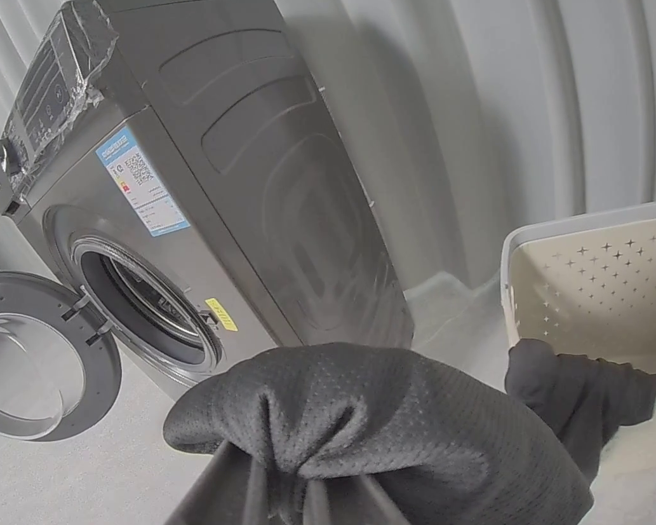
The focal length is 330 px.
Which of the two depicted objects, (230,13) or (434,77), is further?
(434,77)

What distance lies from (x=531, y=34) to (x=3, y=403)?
4.420 feet

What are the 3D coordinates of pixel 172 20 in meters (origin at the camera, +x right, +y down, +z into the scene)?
(-0.157, -0.255, 0.267)

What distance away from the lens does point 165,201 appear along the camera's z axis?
27.9 cm

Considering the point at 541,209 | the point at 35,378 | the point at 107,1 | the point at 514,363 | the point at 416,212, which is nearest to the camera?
the point at 107,1

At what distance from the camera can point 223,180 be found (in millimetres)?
321

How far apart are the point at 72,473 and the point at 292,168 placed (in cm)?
124.2

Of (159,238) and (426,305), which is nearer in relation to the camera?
(159,238)

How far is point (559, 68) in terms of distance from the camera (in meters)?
0.50

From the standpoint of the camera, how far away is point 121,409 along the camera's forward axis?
1020 millimetres

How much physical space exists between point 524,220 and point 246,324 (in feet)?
2.41

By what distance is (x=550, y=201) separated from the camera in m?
0.68

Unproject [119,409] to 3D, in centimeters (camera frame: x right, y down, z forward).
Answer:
(-75.1, 56.6, 101.9)

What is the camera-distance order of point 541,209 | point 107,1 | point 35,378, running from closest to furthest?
point 107,1 < point 35,378 < point 541,209

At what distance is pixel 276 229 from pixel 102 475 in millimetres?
1036

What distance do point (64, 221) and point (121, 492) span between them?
0.81 meters

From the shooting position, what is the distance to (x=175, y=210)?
11.12 inches

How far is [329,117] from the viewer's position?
1.839ft

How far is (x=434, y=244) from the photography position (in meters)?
0.93

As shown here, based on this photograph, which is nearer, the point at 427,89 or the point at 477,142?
the point at 427,89

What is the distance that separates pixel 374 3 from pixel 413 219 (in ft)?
1.71

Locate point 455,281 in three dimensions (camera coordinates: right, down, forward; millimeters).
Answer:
(367, 56, 935)

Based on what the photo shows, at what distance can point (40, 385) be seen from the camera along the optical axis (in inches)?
21.20
